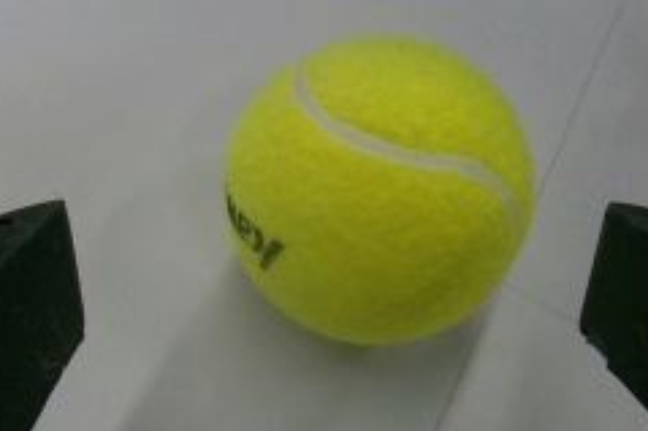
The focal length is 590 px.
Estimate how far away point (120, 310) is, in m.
0.15
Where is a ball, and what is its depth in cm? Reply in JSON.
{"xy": [378, 193], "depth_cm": 10.1}
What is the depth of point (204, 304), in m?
0.15
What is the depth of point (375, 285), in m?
0.11
